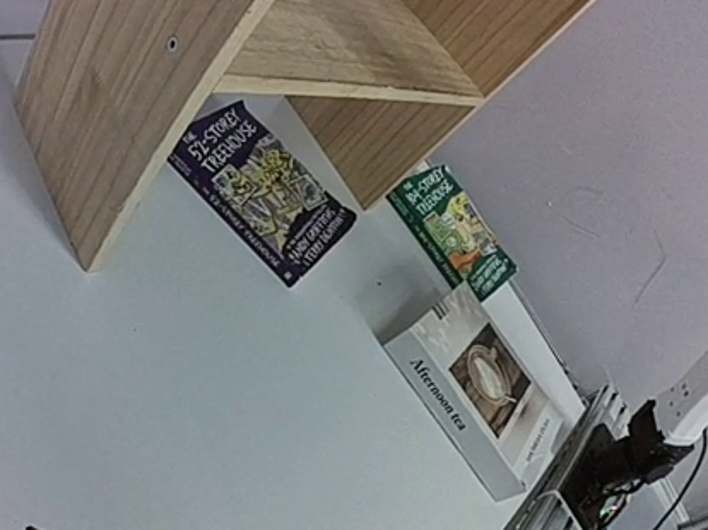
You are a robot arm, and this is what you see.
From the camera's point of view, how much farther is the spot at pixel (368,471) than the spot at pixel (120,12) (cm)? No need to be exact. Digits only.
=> 17
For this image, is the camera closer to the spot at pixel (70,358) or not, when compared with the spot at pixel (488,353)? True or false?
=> true
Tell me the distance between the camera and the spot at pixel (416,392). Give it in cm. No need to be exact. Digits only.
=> 61
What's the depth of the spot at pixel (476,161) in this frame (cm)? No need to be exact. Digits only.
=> 92
